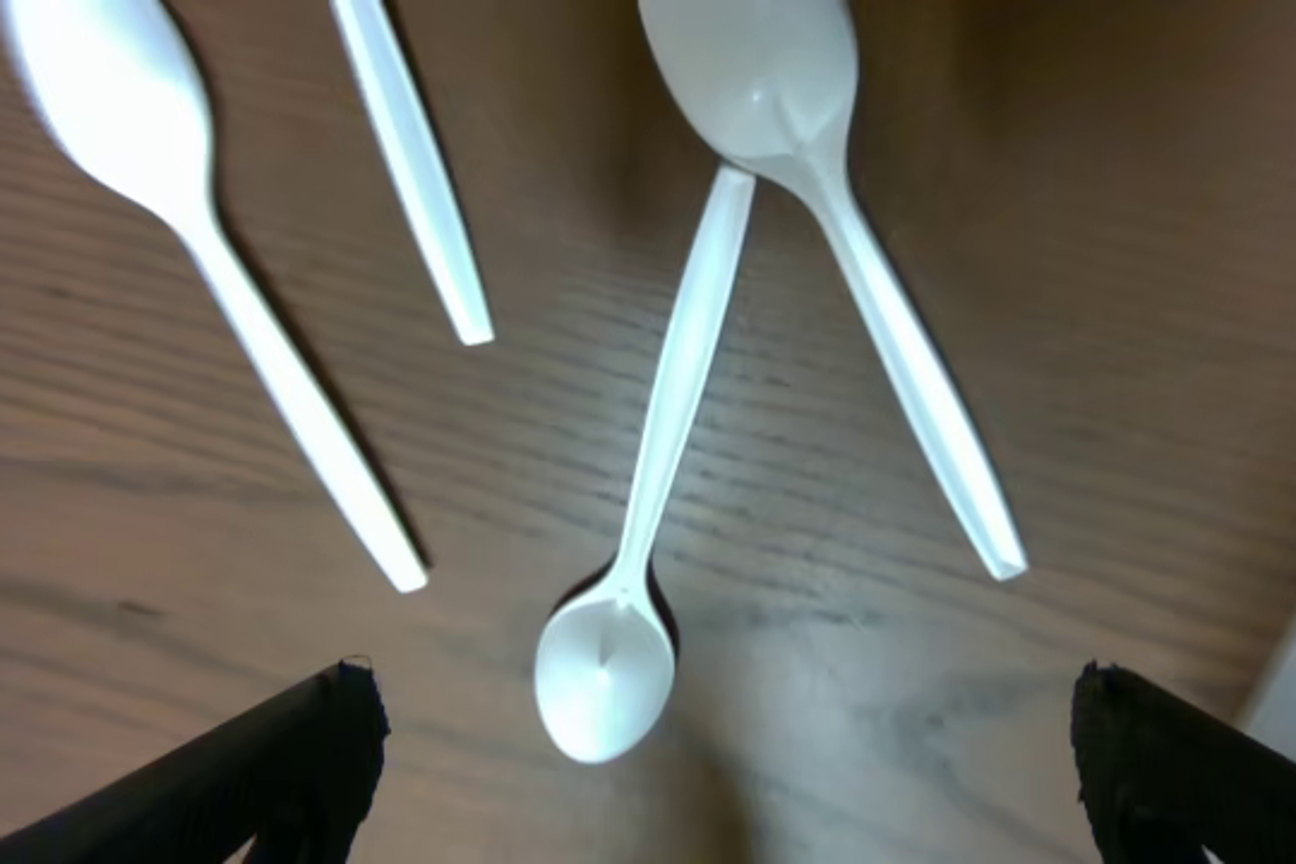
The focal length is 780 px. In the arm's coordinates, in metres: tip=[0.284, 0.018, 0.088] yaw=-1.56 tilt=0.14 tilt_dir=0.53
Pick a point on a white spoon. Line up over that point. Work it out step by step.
White spoon: pixel (106, 70)
Going straight down, the gripper lands at: (743, 441)
Gap right in the image ≈ -0.137 m
Gap up in the image ≈ 0.080 m
Image right, in the arm's axes = (cos(yaw), sin(yaw)) = (cos(-1.56), sin(-1.56)) = (0.011, -1.000)
Image up, in the arm's axes = (-sin(yaw), cos(yaw)) = (1.000, 0.011)
Move = gap right × image right + gap up × image up = -0.137 × (0.011, -1.000) + 0.080 × (1.000, 0.011) = (0.078, 0.138) m
Goal = tip + move = (0.284, 0.018) + (0.078, 0.138) = (0.362, 0.156) m
Distance to move = √(0.078² + 0.138²) = 0.159 m
Lined up before the move (within 0.02 m)? 0.159 ≥ 0.02, so no
